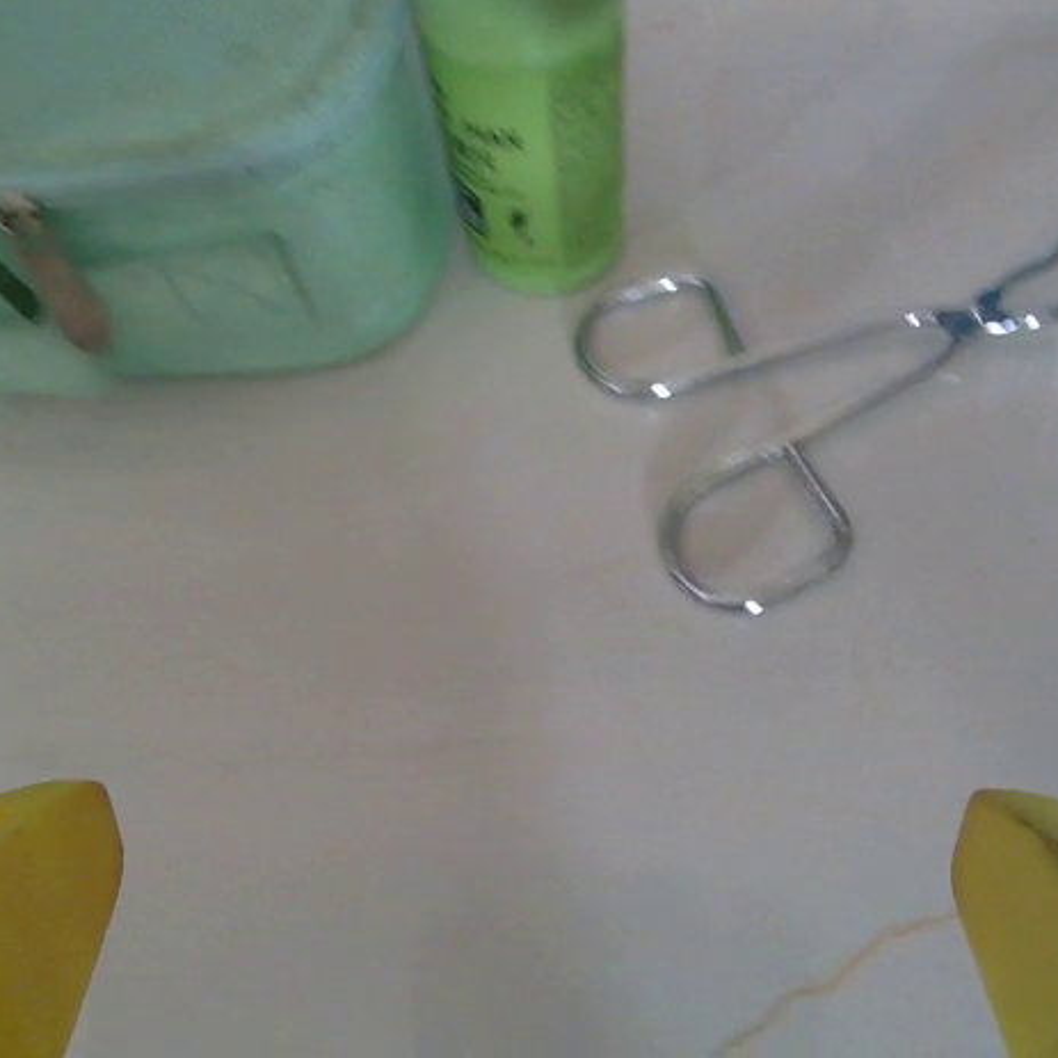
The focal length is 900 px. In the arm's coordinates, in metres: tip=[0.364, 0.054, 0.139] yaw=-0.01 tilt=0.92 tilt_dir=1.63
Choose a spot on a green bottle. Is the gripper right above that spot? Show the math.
Green bottle: pixel (522, 35)
Going straight down, the gripper lands at: (585, 890)
Offset right in the image ~ -0.007 m
Offset up in the image ~ 0.165 m
Image right, in the arm's axes = (cos(yaw), sin(yaw)) = (cos(-0.01), sin(-0.01)) = (1.000, -0.010)
Image up, in the arm's axes = (-sin(yaw), cos(yaw)) = (0.010, 1.000)
Move = offset right * image right + offset up * image up = -0.007 * (1.000, -0.010) + 0.165 * (0.010, 1.000) = (-0.005, 0.165) m
Goal = tip + move = (0.364, 0.054) + (-0.005, 0.165) = (0.359, 0.219) m
Distance to move = sqrt((-0.005)**2 + 0.165**2) = 0.165 m
Lined up (within 0.02 m)? 0.165 >= 0.02, so no
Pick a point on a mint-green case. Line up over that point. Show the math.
Mint-green case: pixel (218, 138)
Going straight down, the gripper lands at: (585, 890)
Offset right in the image ~ -0.072 m
Offset up in the image ~ 0.144 m
Image right, in the arm's axes = (cos(yaw), sin(yaw)) = (cos(-0.01), sin(-0.01)) = (1.000, -0.010)
Image up, in the arm's axes = (-sin(yaw), cos(yaw)) = (0.010, 1.000)
Move = offset right * image right + offset up * image up = -0.072 * (1.000, -0.010) + 0.144 * (0.010, 1.000) = (-0.071, 0.145) m
Goal = tip + move = (0.364, 0.054) + (-0.071, 0.145) = (0.293, 0.199) m
Distance to move = sqrt((-0.071)**2 + 0.145**2) = 0.161 m
Lined up already (within 0.02 m)? 0.161 >= 0.02, so no
